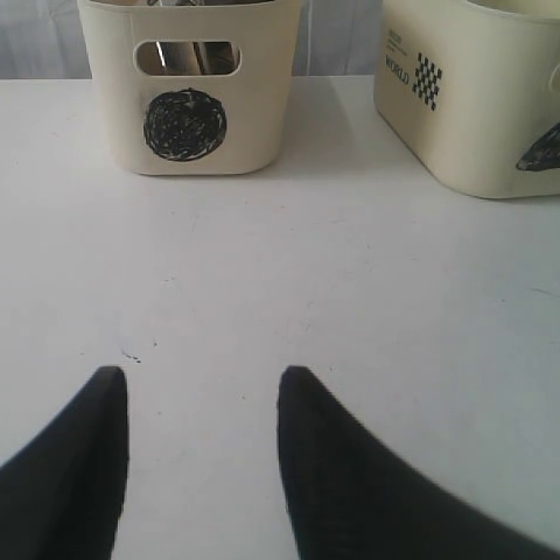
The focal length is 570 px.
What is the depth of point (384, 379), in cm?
31.7
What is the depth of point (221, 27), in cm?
40.4
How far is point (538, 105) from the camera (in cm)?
39.6
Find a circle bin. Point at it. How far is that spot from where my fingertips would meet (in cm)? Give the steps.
Where the fingertips would meet: pixel (203, 407), depth ≈ 12.0 cm
Circle bin: pixel (172, 125), depth ≈ 45.9 cm
Ahead = object depth - fingertip depth = 45.9 - 12.0 = 33.9 cm
Right of the fingertips ≈ -2.1 cm
Down from the fingertips ≈ -13.5 cm
Straight-line distance = √(ahead² + right² + down²) = √(33.9² + (-2.1)² + (-13.5)²) = 36.5 cm
